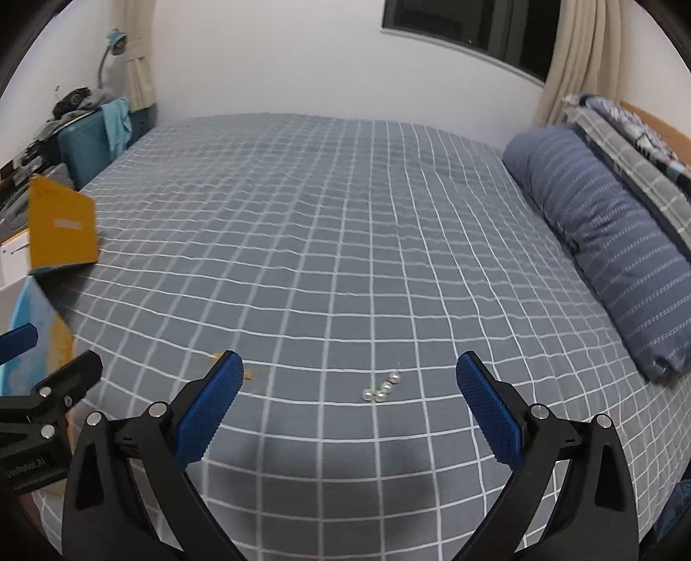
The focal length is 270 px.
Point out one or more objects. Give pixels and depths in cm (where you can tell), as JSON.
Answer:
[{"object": "yellow beads", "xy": [248, 374]}, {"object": "pearl beads", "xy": [380, 394], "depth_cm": 23.5}]

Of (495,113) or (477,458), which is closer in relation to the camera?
(477,458)

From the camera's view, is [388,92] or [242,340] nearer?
[242,340]

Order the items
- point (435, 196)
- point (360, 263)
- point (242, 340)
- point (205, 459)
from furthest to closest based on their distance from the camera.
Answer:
1. point (435, 196)
2. point (360, 263)
3. point (242, 340)
4. point (205, 459)

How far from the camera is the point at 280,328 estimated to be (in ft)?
0.92

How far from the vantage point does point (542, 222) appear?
60.2cm

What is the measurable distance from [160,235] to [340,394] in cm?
40.2

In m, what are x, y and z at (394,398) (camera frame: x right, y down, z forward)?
(0.039, 0.111, 0.234)

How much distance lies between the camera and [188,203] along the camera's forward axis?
46.2 centimetres

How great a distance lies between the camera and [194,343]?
0.25m

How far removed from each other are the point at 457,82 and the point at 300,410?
43.22 inches

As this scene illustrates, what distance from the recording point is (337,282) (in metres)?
0.35

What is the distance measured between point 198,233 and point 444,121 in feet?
3.07

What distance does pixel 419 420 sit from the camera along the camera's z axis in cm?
21.7

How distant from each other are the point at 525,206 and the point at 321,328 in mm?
719

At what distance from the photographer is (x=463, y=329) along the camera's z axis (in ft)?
1.01

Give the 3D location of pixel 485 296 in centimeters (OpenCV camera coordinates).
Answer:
(19.7, 2.3, 36.1)

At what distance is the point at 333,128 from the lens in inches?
31.00
